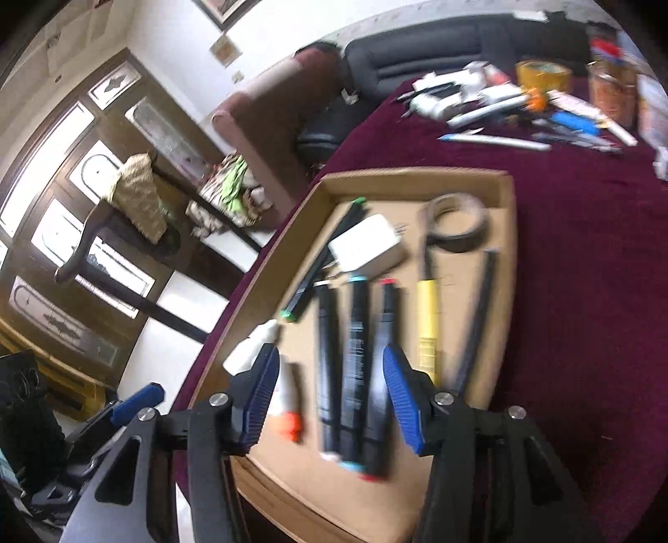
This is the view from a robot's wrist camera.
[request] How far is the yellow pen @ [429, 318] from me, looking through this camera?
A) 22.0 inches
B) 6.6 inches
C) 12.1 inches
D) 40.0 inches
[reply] B
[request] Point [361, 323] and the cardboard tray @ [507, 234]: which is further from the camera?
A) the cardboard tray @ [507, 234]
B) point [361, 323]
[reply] B
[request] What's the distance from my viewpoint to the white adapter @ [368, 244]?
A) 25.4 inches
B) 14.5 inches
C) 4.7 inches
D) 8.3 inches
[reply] D
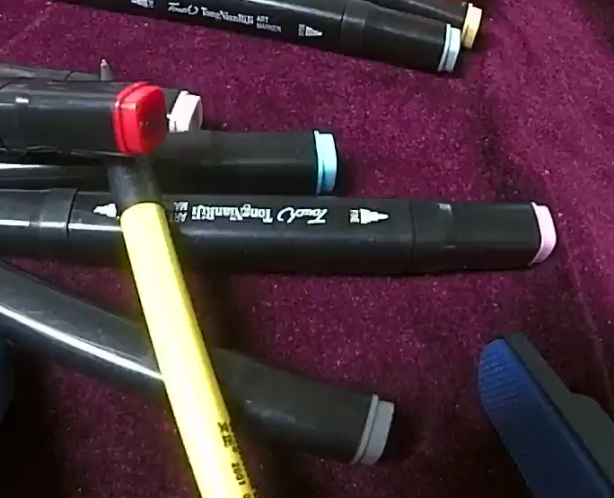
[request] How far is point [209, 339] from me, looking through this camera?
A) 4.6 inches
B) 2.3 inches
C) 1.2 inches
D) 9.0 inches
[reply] A
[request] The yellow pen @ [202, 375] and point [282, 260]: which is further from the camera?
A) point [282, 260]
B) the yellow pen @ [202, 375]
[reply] A
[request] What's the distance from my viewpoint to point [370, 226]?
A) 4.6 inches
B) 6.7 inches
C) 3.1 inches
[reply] A
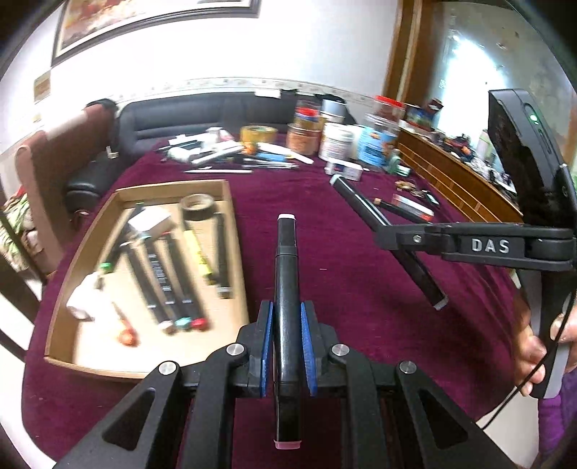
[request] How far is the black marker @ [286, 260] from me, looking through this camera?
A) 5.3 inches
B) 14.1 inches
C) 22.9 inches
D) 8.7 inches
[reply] A
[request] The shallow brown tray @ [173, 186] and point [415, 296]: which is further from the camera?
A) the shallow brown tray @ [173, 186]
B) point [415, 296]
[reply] A
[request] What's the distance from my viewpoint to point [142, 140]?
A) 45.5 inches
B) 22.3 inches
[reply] A
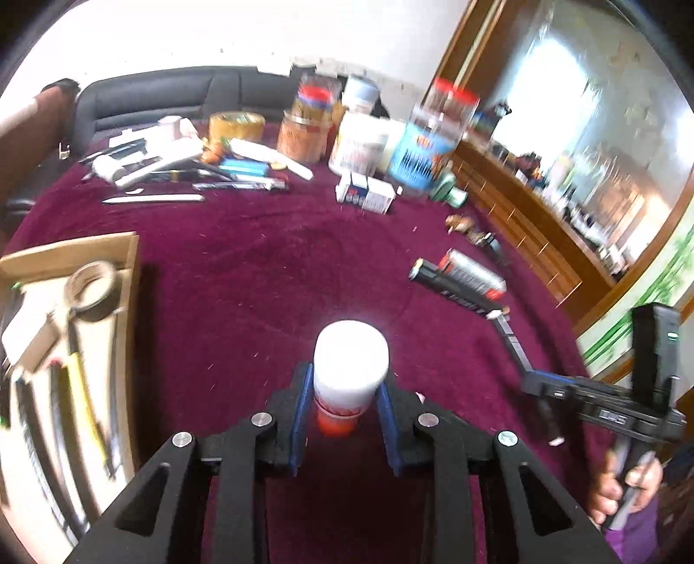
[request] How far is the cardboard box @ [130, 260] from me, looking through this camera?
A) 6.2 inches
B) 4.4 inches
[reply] A
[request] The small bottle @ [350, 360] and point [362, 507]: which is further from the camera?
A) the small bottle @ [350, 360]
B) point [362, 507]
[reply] B
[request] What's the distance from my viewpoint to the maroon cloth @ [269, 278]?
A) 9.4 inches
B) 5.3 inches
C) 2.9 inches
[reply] A
